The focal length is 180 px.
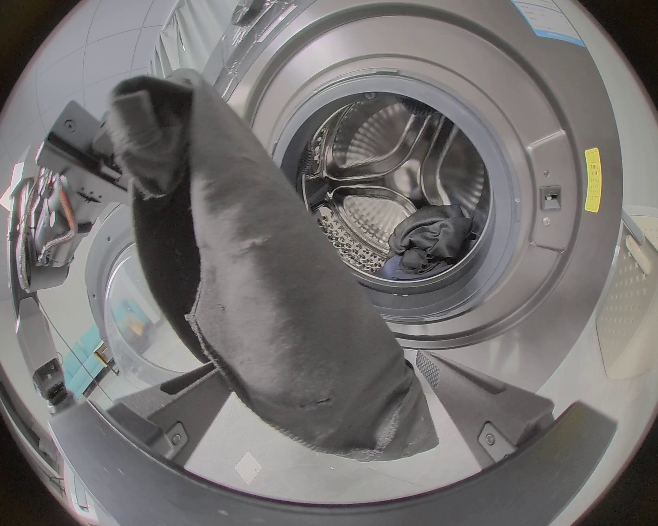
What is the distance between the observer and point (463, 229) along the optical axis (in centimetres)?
26.2

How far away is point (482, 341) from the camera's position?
19.3 centimetres

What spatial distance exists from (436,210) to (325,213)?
0.342 meters

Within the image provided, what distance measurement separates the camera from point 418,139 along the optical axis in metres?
0.327

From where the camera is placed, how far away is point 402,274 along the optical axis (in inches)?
13.36

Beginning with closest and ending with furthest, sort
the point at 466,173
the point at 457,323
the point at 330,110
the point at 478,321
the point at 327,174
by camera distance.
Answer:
the point at 330,110 → the point at 478,321 → the point at 457,323 → the point at 466,173 → the point at 327,174

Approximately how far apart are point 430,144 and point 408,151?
2.12 inches

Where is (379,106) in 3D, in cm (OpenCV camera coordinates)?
(11.9, -37.1, 33.0)

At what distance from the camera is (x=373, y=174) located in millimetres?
437

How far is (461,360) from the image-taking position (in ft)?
0.762

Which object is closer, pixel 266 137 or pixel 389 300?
pixel 266 137

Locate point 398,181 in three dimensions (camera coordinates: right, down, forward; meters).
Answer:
(0.176, -0.205, 0.410)

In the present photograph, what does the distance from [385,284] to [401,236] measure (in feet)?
0.353

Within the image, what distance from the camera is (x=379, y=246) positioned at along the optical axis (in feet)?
1.836

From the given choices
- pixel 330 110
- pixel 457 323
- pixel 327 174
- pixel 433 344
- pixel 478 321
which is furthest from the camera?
pixel 327 174

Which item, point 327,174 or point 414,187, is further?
point 327,174

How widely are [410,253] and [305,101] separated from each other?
1.016 ft

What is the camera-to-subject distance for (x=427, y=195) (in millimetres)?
379

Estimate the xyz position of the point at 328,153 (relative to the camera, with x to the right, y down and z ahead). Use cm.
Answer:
(-0.2, -32.5, 48.2)

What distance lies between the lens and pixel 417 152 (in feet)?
1.131

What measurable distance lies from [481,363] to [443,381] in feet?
0.856

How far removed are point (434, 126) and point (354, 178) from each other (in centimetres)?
25.0

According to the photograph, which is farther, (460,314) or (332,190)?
(332,190)
